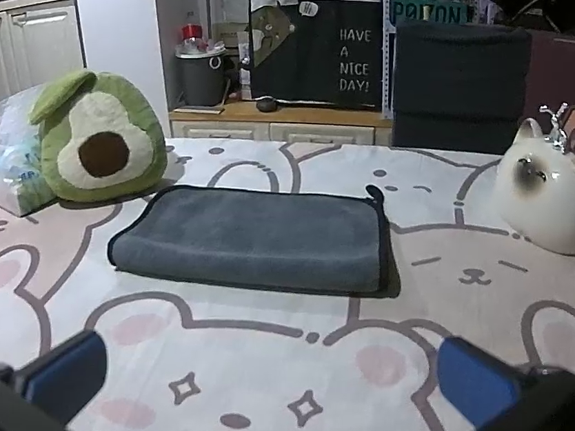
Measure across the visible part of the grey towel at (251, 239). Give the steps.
Actual size ≈ 30.2 cm
Opposite edges: (113, 238), (387, 240)
Apparent size = √((387 − 113)² + (240 − 238)²) = 274 px
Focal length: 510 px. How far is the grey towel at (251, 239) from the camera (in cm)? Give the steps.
Distance = focal length × actual size ÷ apparent size = 510 × 30.2 ÷ 274 = 56.2 cm
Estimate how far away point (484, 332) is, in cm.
44.3
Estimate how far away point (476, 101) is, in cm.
130.7
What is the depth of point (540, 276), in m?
0.504
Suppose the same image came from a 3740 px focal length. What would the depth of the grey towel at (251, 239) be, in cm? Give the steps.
Distance = focal length × actual size ÷ apparent size = 3740 × 30.2 ÷ 274 = 412.2 cm
